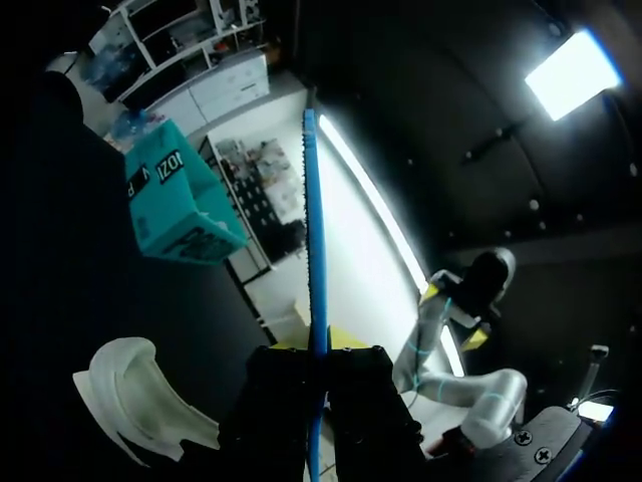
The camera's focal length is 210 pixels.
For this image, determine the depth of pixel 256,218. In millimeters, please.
2737 millimeters

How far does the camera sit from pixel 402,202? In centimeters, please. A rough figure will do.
321 centimeters

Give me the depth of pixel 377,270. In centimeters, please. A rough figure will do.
323 centimeters

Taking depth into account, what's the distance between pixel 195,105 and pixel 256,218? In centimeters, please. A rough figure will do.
189 centimeters

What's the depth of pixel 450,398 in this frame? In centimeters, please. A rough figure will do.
41 centimeters

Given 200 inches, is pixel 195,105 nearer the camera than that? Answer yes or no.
yes

